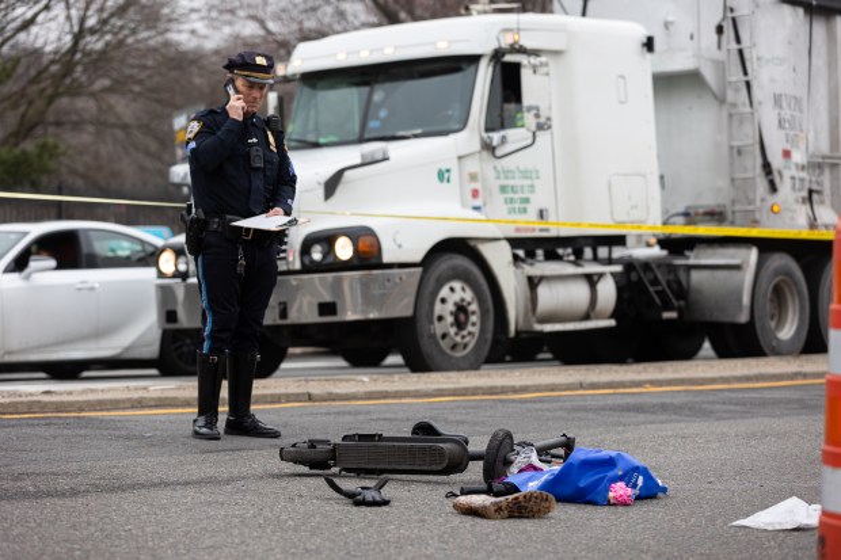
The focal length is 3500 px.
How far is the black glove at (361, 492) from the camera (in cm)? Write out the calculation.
Endpoints: (324, 479), (388, 482)
Real span ≈ 25.5 cm
Span in the image = √((388 − 324)² + (482 − 479)²) = 64 px
Depth = focal length × real span ÷ span in the image = 3500 × 25.5 ÷ 64 = 1394.5 cm
